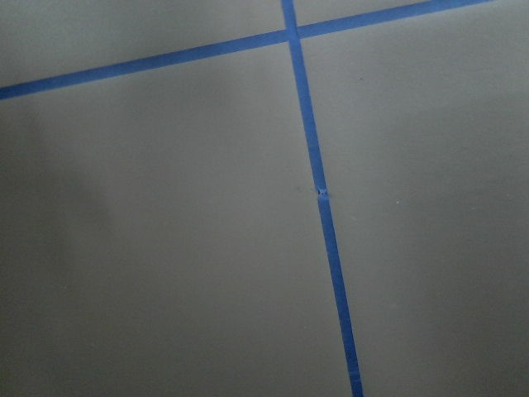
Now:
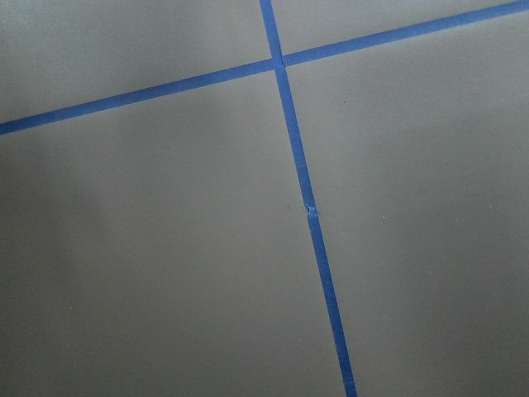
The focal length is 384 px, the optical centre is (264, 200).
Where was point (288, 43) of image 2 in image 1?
[304, 13]
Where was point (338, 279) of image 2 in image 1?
[347, 265]
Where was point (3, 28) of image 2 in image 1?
out of view
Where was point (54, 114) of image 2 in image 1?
[51, 81]
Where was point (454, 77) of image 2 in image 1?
[477, 56]
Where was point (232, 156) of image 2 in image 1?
[240, 133]
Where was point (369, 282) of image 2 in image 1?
[379, 269]
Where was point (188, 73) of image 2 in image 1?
[195, 42]
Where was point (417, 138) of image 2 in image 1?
[436, 120]
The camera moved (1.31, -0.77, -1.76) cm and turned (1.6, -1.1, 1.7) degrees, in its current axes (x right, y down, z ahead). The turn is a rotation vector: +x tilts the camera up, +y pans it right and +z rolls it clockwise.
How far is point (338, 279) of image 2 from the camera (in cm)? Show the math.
Same point in image 1: (347, 265)
Lens distortion: small
Without the rotation = (347, 265) rotated by (-1.6, 1.1, -1.7) degrees = (357, 274)
Disparity in x = 357 - 338 = 19 px
Pixels from centre = 357 - 264 = 93 px
Depth = (focal length × move right - pixels from centre × move ahead) / disparity = (384 × 1.31 - 93 × (-1.76)) / 19 = (503.04 - (-163.68)) / 19 = 666.72 / 19 = 35.1 cm
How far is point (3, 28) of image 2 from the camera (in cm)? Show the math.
Same point in image 1: out of view, so can't triangulate
Estimated depth ≈ 33.9 cm
